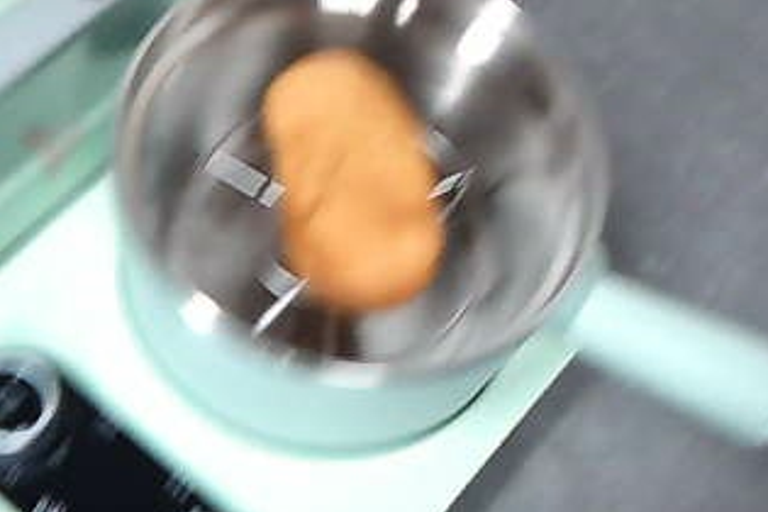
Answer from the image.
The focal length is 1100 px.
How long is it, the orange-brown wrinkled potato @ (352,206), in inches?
3.6 in
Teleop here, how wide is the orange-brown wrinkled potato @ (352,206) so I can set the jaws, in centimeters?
5.1 cm
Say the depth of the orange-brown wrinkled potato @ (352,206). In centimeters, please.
34.1 cm
